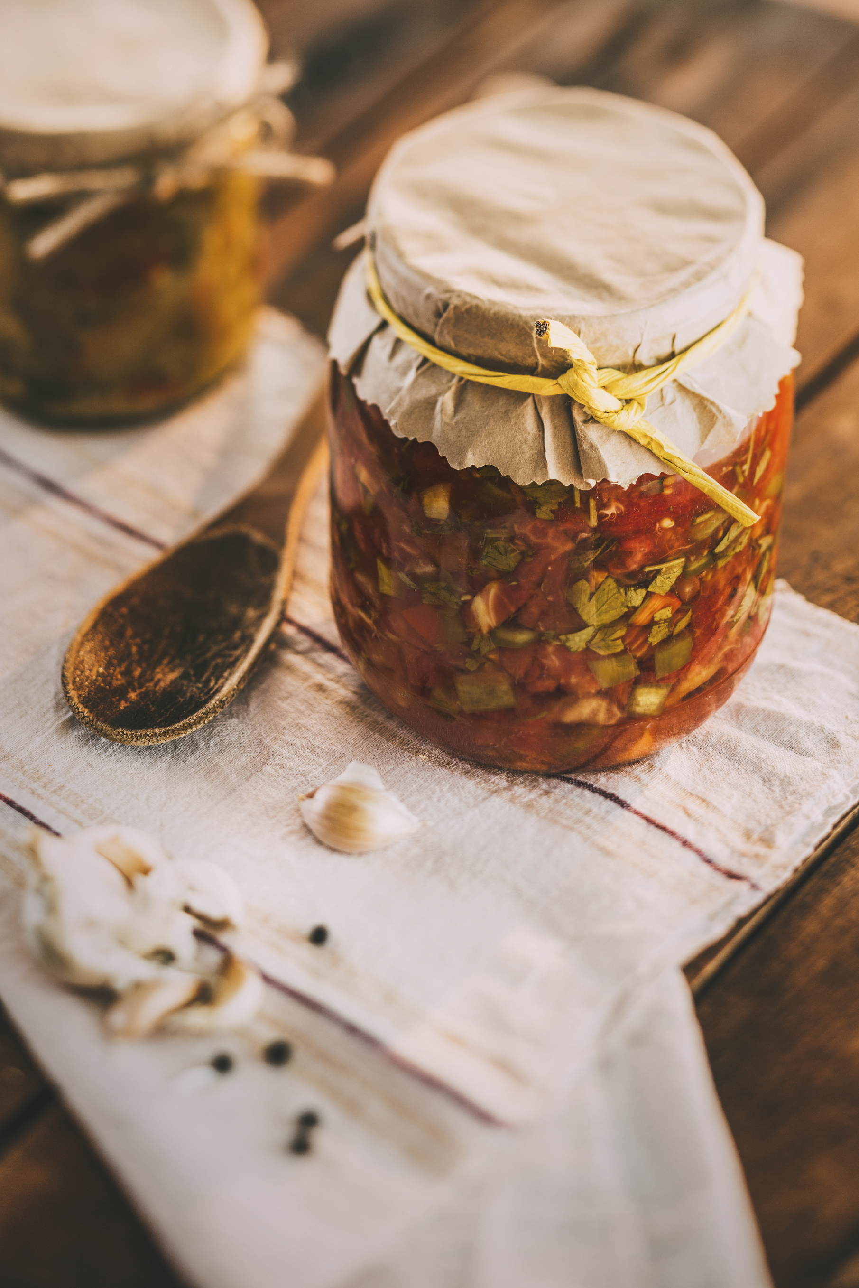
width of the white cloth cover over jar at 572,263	90 mm
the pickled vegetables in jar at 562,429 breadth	92 mm
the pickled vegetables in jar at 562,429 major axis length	138 mm
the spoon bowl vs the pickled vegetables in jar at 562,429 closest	the pickled vegetables in jar
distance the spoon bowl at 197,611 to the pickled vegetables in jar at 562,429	128 mm
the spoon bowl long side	100 mm
